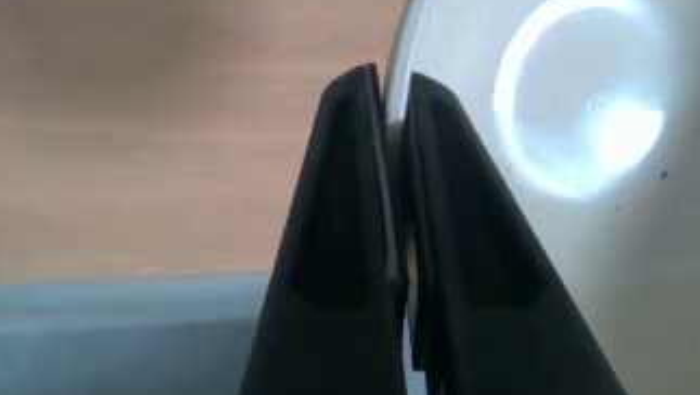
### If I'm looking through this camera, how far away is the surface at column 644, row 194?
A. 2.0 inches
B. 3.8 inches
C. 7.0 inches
C.

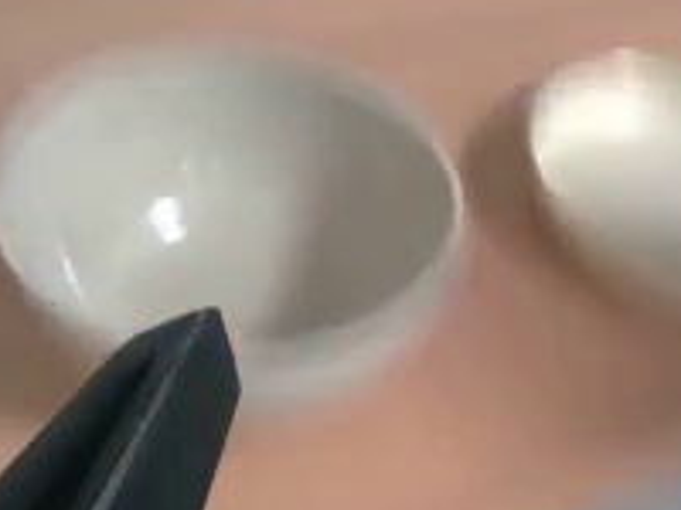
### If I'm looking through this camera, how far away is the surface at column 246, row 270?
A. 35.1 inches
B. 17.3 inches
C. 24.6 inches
B.

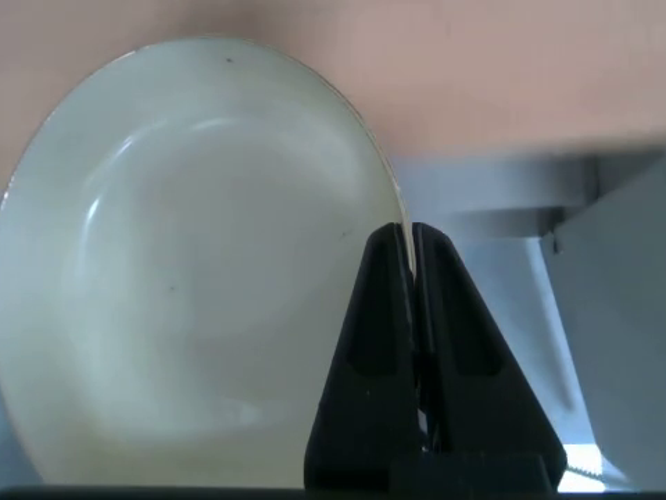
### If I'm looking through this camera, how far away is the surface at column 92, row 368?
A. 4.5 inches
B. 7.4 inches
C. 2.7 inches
B.

